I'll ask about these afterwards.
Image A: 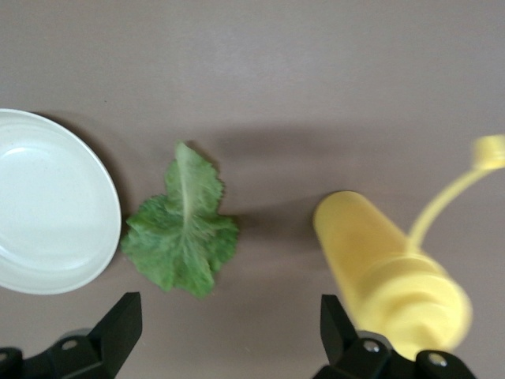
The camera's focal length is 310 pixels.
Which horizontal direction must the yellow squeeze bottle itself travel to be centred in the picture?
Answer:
left
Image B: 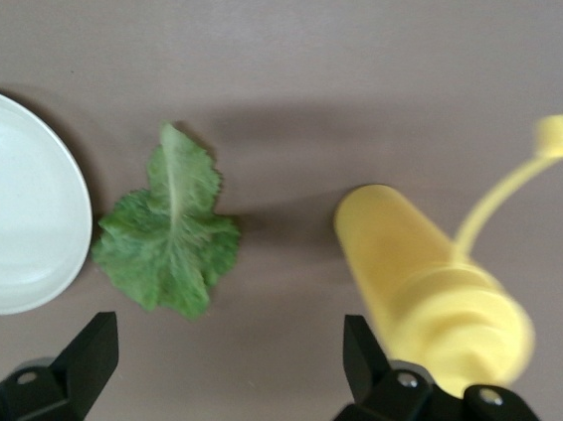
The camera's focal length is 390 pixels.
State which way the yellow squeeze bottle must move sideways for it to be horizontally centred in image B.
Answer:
left
